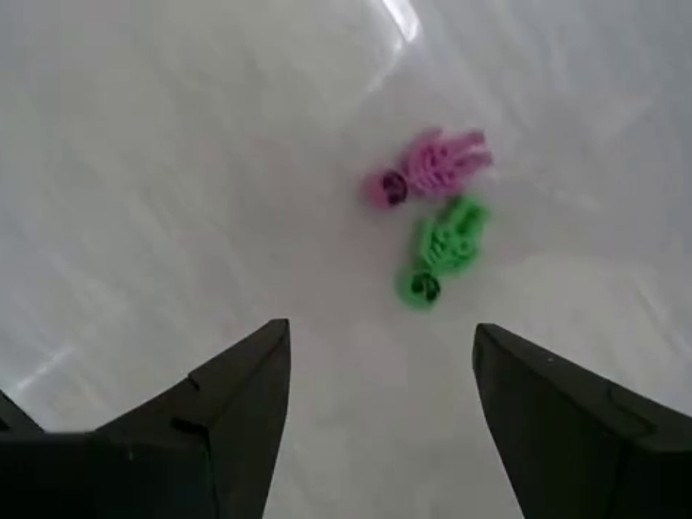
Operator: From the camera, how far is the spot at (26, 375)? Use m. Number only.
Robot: 0.144
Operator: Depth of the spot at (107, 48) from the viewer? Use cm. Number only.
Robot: 13.3
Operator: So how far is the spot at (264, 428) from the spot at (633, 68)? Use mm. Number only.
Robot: 149
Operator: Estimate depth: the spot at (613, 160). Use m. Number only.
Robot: 0.146
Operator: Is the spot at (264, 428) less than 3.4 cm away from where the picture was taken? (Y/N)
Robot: N.
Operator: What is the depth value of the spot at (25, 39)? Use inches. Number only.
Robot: 5.2
